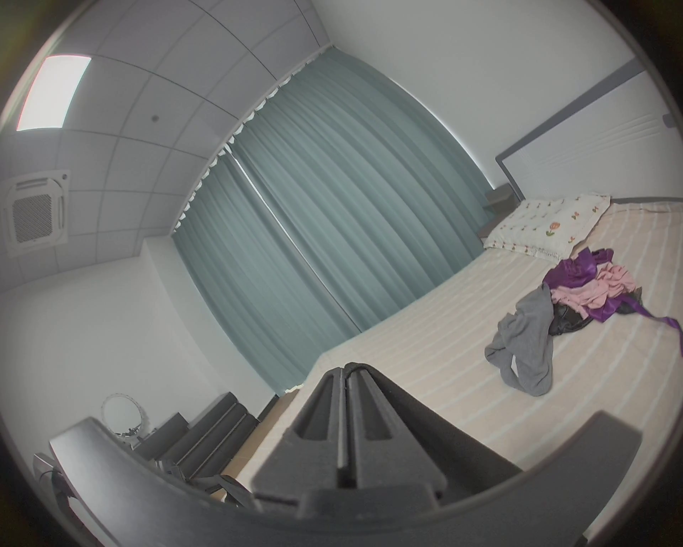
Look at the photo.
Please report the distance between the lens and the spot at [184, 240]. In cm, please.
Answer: Approximately 212.3 centimetres.
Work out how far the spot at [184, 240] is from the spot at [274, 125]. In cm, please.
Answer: Approximately 198.5 centimetres.
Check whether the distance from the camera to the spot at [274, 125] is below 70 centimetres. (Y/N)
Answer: N.
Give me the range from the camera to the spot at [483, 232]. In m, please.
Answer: Approximately 1.241 metres.
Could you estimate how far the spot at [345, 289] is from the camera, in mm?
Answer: Approximately 1660 millimetres.
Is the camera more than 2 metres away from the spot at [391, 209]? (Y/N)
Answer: N.
